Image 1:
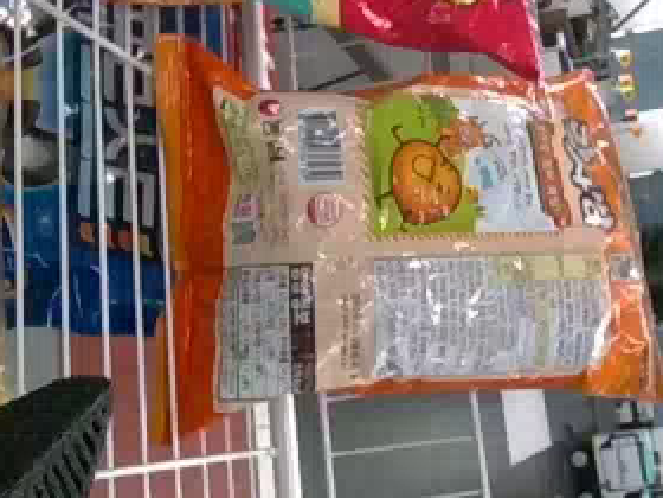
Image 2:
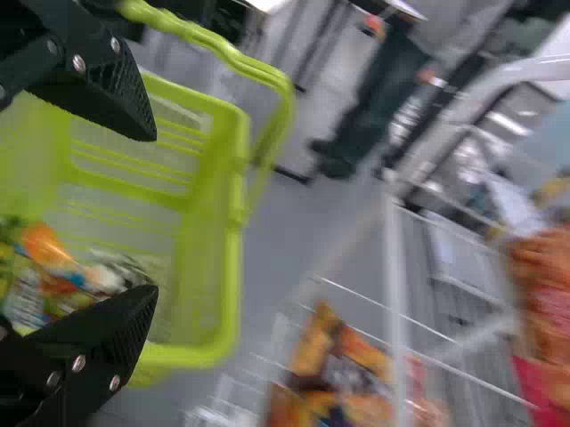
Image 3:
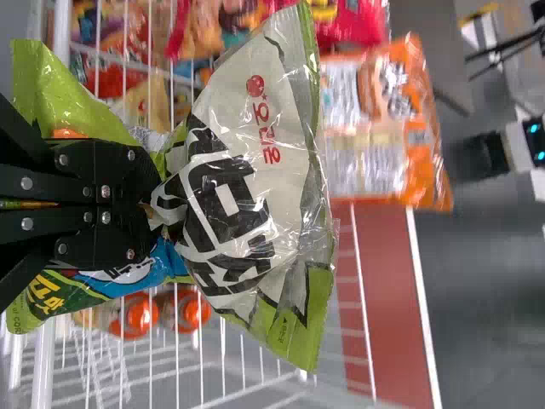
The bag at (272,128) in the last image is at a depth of 15 cm.
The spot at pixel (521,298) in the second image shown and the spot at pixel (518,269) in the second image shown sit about 3 cm from each other.
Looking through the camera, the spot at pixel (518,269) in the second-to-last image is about 35 cm away.
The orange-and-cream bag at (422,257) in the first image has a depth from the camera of 40 cm.
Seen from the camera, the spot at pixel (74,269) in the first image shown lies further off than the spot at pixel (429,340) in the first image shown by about 6 cm.
